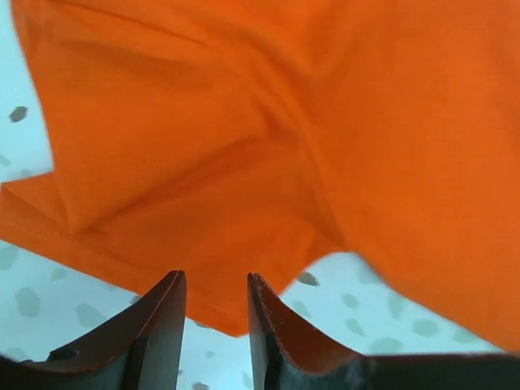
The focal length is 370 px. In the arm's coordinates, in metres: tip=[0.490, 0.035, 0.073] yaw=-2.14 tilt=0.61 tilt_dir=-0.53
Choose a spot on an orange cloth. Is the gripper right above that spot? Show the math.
Orange cloth: pixel (239, 132)
Going straight down, the gripper lands at: (222, 239)
Offset right in the image ≈ 0.009 m
Offset up in the image ≈ 0.057 m
Image right, in the arm's axes = (cos(yaw), sin(yaw)) = (cos(-2.14), sin(-2.14)) = (-0.539, -0.842)
Image up, in the arm's axes = (-sin(yaw), cos(yaw)) = (0.842, -0.539)
Move = offset right · image right + offset up · image up = 0.009 · (-0.539, -0.842) + 0.057 · (0.842, -0.539) = (0.043, -0.038) m
Target = tip + move = (0.490, 0.035) + (0.043, -0.038) = (0.533, -0.003) m
Distance to move = √(0.043² + (-0.038)²) = 0.057 m
Lined up (within 0.02 m)? 0.057 ≥ 0.02, so no
